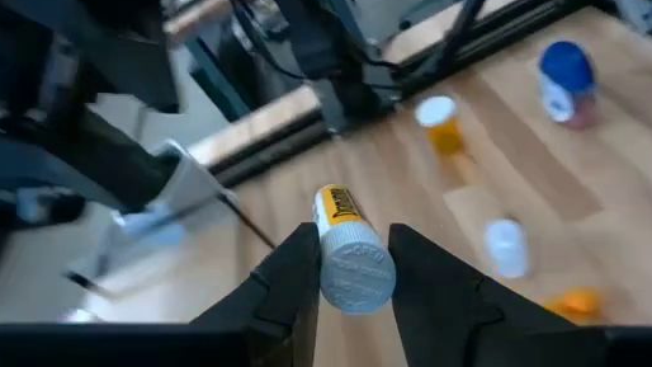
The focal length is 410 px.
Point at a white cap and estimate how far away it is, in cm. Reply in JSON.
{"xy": [438, 109], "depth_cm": 51.1}
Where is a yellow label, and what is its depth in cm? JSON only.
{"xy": [341, 208], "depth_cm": 12.2}
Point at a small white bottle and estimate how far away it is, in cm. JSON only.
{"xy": [505, 238], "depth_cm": 37.2}
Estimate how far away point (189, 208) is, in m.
0.554
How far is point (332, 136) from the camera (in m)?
0.676
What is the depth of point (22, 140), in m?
0.178
